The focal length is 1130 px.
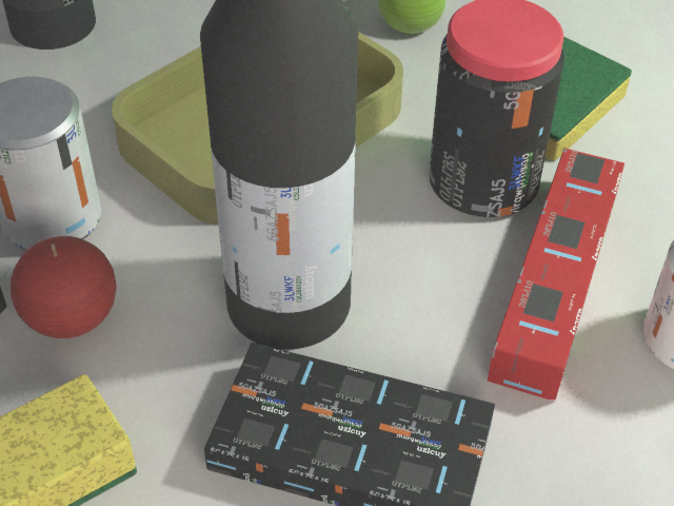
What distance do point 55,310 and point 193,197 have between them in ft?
0.494

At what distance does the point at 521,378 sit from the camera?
74.0 cm

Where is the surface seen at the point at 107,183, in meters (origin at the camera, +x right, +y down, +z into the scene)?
(-0.178, -0.053, 0.877)

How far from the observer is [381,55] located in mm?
929

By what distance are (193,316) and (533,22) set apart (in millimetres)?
311

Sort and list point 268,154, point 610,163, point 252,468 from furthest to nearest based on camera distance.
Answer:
1. point 610,163
2. point 252,468
3. point 268,154

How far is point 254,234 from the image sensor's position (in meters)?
0.692

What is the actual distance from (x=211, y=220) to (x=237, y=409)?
0.187m

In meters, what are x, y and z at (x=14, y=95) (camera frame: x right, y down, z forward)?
(-0.222, -0.108, 0.778)

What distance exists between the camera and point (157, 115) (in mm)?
927

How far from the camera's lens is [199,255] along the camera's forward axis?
2.719 ft

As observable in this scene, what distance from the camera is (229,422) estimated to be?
27.65 inches

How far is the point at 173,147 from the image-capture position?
2.958 ft

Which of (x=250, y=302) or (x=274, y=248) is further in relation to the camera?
(x=250, y=302)

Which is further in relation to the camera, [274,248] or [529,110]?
[529,110]

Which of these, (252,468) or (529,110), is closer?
(252,468)

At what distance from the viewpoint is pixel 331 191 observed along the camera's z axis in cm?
67.5

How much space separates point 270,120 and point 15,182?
24.0 centimetres

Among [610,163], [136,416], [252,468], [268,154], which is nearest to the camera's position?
[268,154]

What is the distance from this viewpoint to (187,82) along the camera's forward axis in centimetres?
93.4

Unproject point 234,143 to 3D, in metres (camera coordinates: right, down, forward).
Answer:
(-0.058, -0.062, 0.642)

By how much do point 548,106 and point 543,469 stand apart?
9.83 inches

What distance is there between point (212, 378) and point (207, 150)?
220 mm
